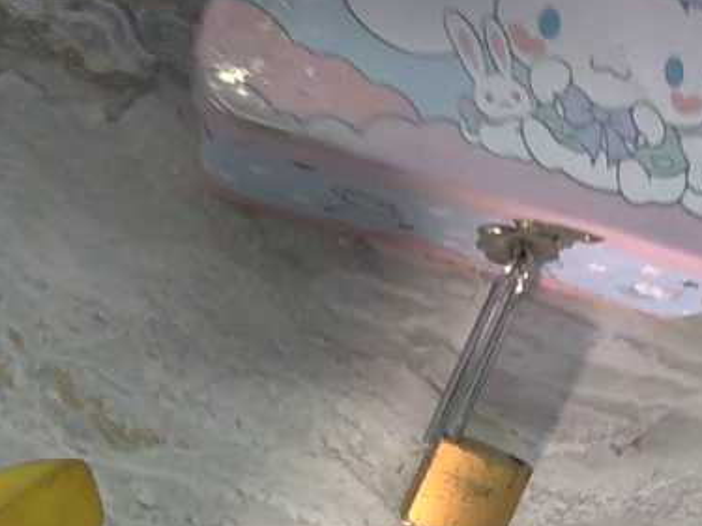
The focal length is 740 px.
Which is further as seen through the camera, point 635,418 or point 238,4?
point 635,418

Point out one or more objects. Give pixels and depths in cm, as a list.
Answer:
- padlock (463, 489): 20.2 cm

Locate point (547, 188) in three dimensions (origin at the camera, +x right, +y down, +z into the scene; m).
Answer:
(0.043, -0.016, 0.157)

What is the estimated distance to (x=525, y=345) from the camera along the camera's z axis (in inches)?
9.02

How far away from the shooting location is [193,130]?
21.8cm

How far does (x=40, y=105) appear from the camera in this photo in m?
0.211

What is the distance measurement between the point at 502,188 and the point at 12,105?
0.451 ft

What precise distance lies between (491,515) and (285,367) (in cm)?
7.1

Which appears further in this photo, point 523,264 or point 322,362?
point 322,362

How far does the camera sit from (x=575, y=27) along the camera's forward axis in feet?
0.540

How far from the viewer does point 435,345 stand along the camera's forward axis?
0.223 metres

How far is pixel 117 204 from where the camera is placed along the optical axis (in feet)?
0.692

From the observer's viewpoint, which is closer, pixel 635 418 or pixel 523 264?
pixel 523 264

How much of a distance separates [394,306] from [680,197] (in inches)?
3.60

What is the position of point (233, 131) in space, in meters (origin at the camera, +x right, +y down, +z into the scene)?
(-0.023, -0.026, 0.151)

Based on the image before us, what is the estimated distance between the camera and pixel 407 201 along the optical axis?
176 millimetres

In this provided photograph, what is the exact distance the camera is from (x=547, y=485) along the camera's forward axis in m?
0.224

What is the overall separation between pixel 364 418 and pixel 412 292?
39mm
